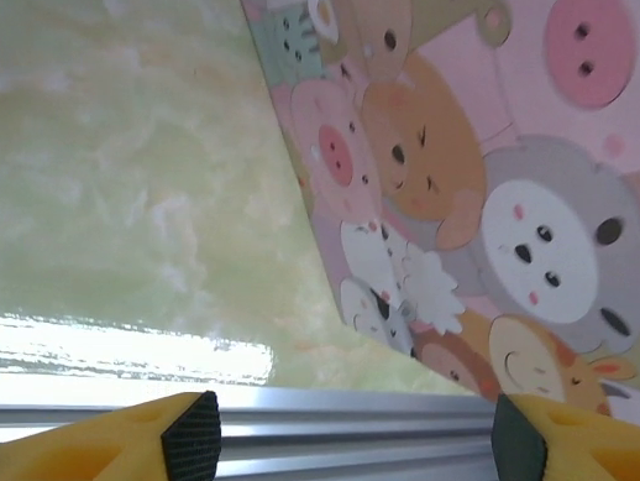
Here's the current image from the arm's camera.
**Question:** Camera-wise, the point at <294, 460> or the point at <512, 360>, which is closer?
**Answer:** point at <512, 360>

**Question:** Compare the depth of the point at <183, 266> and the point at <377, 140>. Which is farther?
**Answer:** point at <183, 266>

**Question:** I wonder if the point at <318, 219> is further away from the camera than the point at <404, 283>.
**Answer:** yes

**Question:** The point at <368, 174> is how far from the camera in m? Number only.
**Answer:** 0.204

